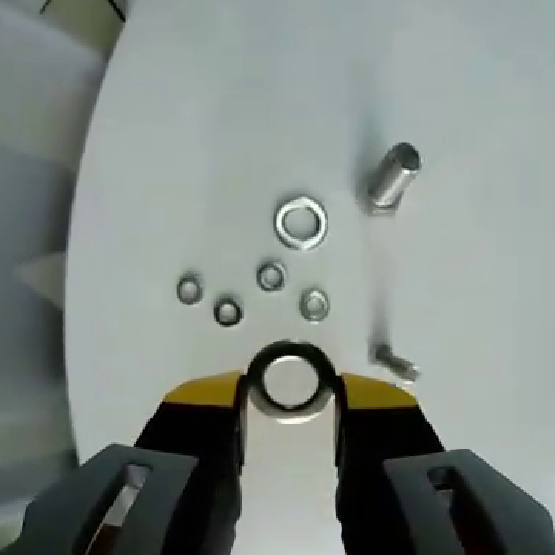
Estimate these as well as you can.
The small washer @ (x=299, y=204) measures 3.5 centimeters across.
